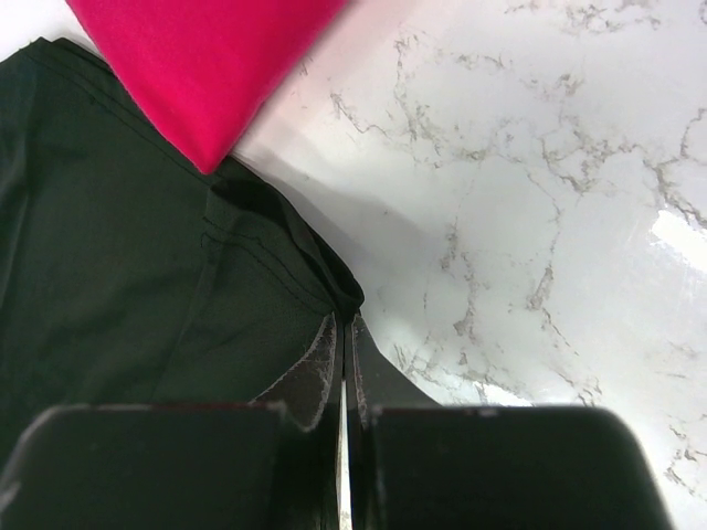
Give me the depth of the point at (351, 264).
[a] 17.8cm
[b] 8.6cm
a

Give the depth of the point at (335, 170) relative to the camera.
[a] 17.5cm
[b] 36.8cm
a

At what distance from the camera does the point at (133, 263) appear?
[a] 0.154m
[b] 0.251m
b

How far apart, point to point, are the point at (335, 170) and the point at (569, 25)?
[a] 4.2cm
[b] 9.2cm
b

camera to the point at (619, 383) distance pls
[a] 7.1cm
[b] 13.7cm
b

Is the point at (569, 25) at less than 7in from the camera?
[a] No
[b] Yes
b

